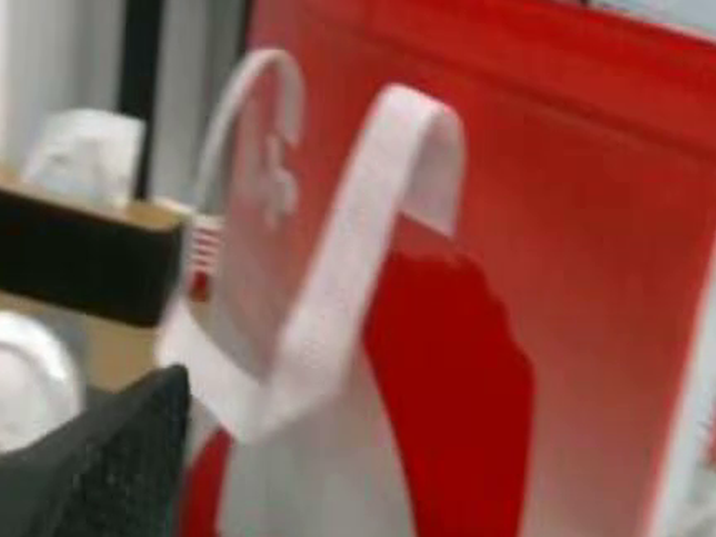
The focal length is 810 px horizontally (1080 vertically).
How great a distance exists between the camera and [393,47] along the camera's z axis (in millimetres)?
294

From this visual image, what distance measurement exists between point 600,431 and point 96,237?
641 mm

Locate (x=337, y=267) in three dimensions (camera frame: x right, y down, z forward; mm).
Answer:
(-6, 0, 249)

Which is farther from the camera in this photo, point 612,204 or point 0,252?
point 0,252

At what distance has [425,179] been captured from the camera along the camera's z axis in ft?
0.927

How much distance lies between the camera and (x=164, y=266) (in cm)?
79.2

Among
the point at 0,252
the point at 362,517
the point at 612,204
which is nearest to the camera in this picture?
the point at 612,204

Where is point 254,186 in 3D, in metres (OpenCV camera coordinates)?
(-0.046, -0.027, 0.378)

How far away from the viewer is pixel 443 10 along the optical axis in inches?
10.81

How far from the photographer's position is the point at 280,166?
14.07 inches

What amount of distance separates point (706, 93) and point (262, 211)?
20.9 cm

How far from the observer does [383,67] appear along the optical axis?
0.298 meters

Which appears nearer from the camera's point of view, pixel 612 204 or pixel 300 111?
pixel 612 204

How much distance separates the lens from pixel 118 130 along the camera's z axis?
2.710 feet

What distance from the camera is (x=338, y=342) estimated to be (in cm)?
24.6

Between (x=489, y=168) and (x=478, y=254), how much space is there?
22 mm

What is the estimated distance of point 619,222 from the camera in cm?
23.5

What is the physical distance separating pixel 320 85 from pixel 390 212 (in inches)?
3.83

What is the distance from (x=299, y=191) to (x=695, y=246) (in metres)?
0.176

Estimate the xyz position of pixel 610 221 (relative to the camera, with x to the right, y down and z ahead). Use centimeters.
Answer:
(7.6, -1.1, 23.7)

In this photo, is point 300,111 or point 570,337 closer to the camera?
point 570,337

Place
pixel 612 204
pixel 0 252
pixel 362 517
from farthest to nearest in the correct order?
pixel 0 252 → pixel 362 517 → pixel 612 204

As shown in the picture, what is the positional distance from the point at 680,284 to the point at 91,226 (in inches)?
26.10
